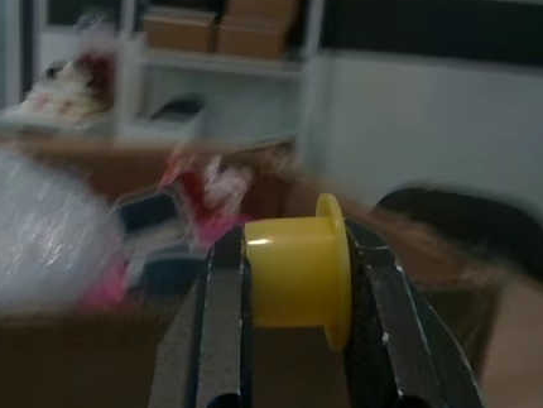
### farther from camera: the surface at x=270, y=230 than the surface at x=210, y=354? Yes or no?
Yes.

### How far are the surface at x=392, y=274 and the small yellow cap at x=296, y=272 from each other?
About 19 mm.

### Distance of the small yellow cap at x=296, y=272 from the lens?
About 97 mm.

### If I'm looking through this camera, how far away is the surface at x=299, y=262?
About 97 mm.

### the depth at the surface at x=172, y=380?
About 69 mm.

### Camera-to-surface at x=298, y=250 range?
About 98 mm.

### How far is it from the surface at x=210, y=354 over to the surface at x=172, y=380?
About 6 mm.

